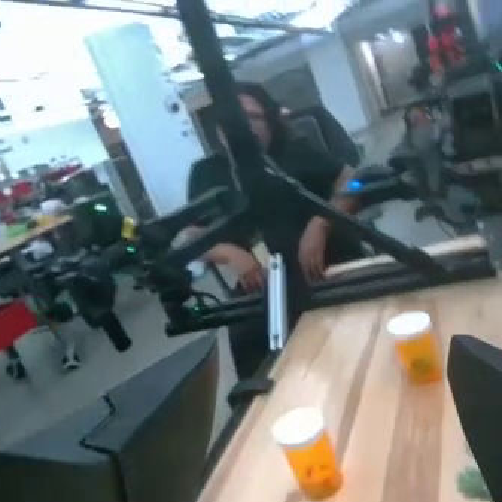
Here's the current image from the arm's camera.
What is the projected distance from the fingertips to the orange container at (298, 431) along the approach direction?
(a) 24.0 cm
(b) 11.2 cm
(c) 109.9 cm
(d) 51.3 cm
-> a
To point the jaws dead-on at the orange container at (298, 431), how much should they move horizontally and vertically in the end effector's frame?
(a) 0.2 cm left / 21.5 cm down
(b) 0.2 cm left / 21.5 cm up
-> a
